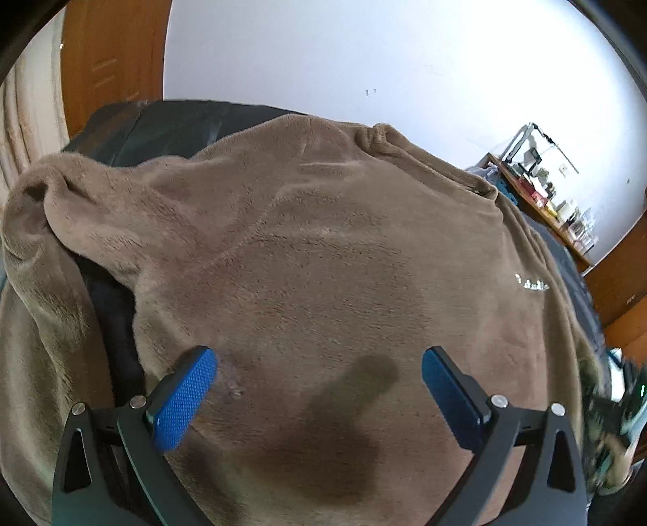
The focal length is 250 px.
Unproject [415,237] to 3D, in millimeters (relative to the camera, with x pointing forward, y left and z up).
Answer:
(195, -80, 32)

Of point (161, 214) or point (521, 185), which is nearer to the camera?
point (161, 214)

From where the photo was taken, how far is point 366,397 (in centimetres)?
11.4

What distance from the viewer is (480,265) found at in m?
0.204

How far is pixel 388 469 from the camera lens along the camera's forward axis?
0.304ft

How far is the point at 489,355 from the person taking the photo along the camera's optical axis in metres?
0.148

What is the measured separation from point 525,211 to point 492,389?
1.746 meters

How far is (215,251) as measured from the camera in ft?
0.429

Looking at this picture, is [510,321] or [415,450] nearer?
[415,450]

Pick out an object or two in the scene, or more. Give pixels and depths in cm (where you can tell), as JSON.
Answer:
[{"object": "brown fleece sweater", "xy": [324, 251], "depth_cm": 15.8}, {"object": "white wall", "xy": [364, 53]}, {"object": "wooden door", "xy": [109, 65]}, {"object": "cluttered shelf", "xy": [542, 198]}]

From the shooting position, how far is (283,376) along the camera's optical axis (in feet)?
0.360

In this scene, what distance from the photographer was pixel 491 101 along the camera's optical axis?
999 mm

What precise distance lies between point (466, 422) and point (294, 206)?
163mm

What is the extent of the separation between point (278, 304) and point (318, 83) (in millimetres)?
1489

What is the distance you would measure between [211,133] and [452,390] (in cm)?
31.1

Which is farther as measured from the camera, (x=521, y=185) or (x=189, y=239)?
(x=521, y=185)

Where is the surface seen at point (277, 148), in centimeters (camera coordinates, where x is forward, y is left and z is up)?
(19.4, 3.6, 11.0)

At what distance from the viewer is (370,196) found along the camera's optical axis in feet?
0.693
